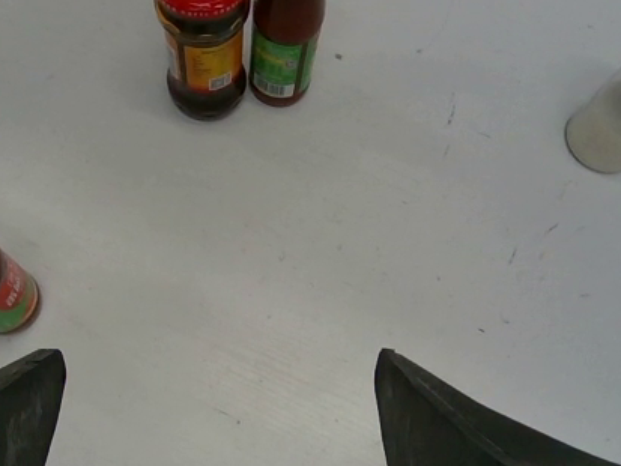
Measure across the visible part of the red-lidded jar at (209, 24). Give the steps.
True size ≈ 5.7 cm
Edge pixels: (161, 24), (244, 24)
Size in pixels = 244 - 161 = 83 px
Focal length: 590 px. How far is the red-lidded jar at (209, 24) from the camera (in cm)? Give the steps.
Distance from the camera = focal length * true size / size in pixels = 590 * 5.7 / 83 = 40.5 cm
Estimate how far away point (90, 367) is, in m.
0.443
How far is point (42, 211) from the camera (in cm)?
47.6
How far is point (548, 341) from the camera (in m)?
0.456
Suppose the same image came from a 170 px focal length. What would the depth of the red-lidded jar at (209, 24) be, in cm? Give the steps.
Distance from the camera = focal length * true size / size in pixels = 170 * 5.7 / 83 = 11.7 cm
